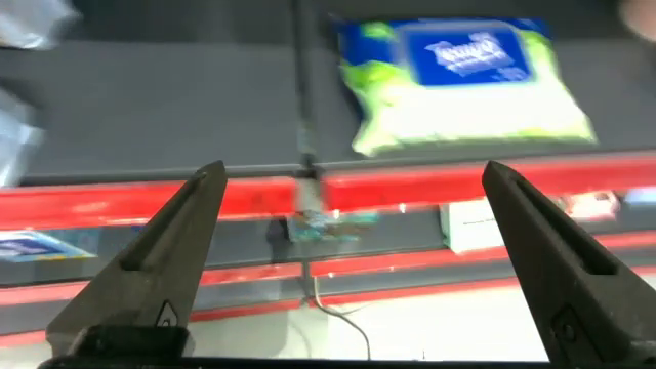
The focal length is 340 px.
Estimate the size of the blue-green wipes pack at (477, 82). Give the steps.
True size ≈ 17.4 cm
Endpoints: (352, 90), (558, 77)
Size in pixels = √((558 - 352)² + (90 - 77)²) = 206 px
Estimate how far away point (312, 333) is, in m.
0.981
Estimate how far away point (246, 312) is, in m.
0.963
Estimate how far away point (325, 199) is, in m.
0.282
